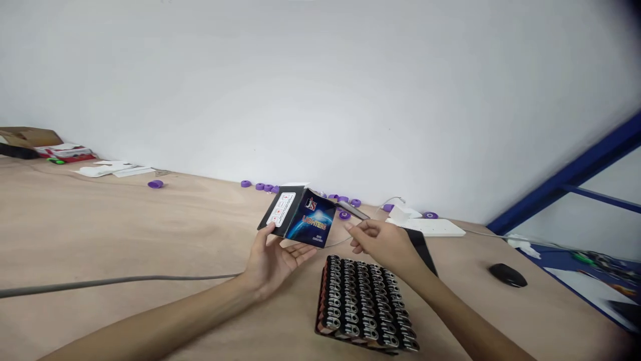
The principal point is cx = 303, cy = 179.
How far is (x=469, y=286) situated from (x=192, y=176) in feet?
3.375

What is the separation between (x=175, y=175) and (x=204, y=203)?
1.141ft

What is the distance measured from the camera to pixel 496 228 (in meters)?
0.570

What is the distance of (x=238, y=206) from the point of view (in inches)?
21.65

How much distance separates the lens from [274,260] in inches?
10.74

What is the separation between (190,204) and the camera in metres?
0.540

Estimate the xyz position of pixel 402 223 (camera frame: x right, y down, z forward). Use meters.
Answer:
(0.313, 0.185, 0.490)

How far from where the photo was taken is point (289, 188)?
0.317 meters

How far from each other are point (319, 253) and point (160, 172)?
0.860 metres

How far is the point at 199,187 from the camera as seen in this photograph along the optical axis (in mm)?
643

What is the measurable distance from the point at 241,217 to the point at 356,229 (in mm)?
373

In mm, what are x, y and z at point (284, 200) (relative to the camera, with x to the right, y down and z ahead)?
(-38, 56, 308)

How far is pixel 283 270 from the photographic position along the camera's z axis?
26.1 cm

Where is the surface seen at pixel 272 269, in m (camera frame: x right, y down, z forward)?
(-0.050, 0.195, 0.254)

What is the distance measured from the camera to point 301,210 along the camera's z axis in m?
0.278

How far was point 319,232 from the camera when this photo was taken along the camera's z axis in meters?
0.308

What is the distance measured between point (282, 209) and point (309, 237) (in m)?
0.082
